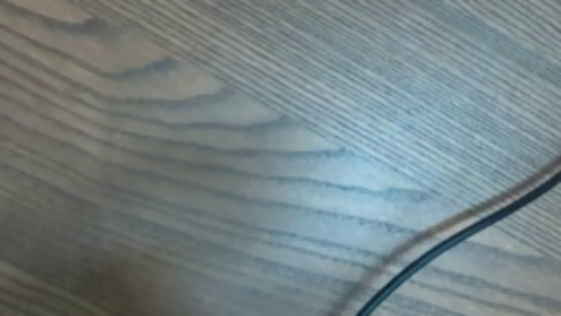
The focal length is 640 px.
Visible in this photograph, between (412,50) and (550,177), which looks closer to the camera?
(550,177)

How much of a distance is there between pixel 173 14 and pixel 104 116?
0.059m

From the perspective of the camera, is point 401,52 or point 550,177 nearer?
point 550,177

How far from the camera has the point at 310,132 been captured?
1.044 feet

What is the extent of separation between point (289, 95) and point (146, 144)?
0.239 ft

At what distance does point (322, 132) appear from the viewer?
31.8 centimetres

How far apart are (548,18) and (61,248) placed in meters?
0.269

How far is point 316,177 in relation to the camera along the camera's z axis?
31.7 cm

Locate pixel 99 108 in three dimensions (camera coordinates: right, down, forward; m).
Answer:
(-0.085, -0.023, 0.317)

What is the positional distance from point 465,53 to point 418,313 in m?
0.134

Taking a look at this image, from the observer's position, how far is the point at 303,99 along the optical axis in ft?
1.047

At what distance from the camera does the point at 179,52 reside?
319 mm

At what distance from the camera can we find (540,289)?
0.316m

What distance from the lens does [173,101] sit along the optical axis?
12.52 inches

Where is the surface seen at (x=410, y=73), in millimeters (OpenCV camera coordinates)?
(67, -43, 321)

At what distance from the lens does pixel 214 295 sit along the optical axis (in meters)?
0.314

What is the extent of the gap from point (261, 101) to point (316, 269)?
0.087 metres

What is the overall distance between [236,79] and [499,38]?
13.6 cm

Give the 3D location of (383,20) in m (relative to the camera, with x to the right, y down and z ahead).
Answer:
(0.052, -0.069, 0.322)

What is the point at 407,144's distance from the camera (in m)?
0.319
